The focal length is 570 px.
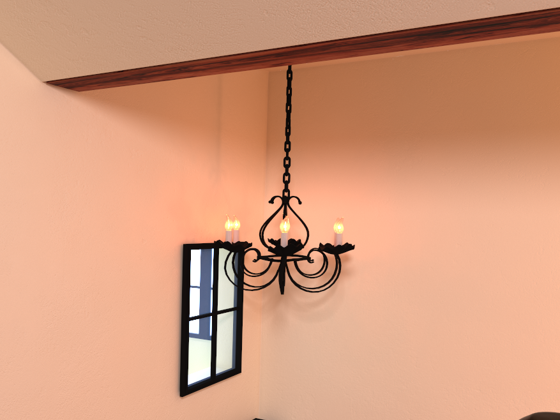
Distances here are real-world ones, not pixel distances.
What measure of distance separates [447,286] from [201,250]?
1078mm

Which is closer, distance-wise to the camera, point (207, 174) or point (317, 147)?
point (207, 174)

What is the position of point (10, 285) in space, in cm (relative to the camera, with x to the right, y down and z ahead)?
(-78, 22, 163)

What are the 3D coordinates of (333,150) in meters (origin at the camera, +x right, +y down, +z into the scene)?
(0.26, -0.29, 2.73)

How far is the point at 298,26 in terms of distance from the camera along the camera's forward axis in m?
1.27

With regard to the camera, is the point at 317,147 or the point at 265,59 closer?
the point at 265,59

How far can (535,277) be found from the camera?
7.48 feet

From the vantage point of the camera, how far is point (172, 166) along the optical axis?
226cm

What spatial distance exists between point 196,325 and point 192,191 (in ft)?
1.87

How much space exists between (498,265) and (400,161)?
0.62 metres

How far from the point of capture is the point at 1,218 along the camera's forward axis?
1.61m

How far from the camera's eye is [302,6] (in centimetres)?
123

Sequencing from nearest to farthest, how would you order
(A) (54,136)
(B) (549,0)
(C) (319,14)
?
(B) (549,0)
(C) (319,14)
(A) (54,136)

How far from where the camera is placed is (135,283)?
2085 mm

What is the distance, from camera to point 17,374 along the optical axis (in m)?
1.66

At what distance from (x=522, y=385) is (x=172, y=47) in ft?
6.25

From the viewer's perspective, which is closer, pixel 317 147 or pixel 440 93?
pixel 440 93

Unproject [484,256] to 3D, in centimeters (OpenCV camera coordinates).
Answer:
(86, 20, 238)

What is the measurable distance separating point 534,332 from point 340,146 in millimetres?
1177

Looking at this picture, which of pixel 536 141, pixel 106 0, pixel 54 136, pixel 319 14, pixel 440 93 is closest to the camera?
pixel 319 14

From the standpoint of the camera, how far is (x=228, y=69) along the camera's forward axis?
153cm

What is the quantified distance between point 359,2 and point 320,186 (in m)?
1.61

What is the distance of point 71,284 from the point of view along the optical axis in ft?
5.99
